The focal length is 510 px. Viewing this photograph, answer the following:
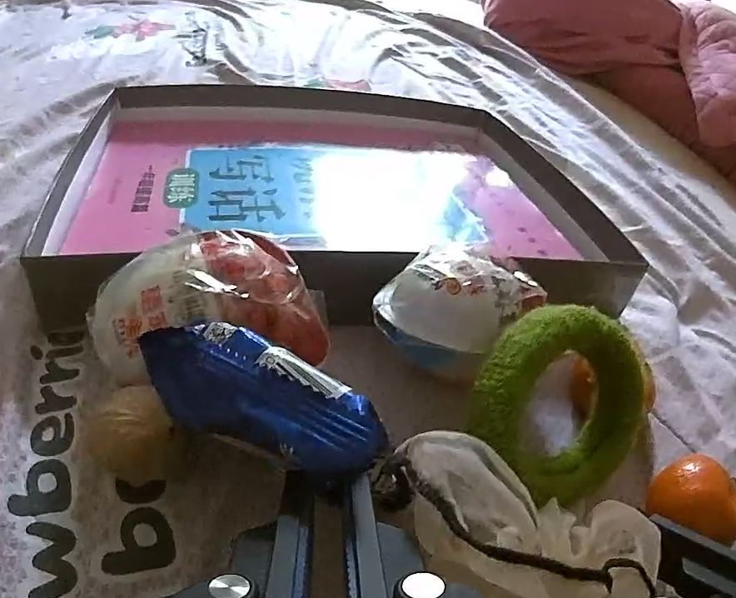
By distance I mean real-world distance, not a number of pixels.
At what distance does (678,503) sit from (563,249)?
196 millimetres

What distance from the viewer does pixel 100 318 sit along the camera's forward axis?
0.500ft

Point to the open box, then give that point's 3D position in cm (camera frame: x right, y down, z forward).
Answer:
(615, 274), at (13.0, -1.5, 24.9)

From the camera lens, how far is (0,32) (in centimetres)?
50.2

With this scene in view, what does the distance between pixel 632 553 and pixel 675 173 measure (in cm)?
58.8

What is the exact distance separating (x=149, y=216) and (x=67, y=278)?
8.3cm

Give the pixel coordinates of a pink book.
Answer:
(340,191)

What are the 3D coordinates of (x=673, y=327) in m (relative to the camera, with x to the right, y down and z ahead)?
(0.183, 0.012, 0.267)

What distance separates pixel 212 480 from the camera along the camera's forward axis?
14.8 cm

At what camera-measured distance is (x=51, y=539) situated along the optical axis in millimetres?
119

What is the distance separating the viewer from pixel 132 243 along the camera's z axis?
0.227 metres

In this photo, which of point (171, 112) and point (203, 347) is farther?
point (171, 112)

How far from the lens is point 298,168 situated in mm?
318

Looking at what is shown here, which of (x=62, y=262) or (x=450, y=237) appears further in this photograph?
(x=450, y=237)

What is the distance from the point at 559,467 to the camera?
16.4 cm

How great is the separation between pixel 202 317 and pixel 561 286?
0.175m

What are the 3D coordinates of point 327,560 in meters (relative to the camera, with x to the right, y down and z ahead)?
(-0.011, 0.076, 0.137)

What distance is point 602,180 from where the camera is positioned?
406 millimetres

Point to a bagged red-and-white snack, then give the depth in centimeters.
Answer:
(207, 299), 14.7 centimeters
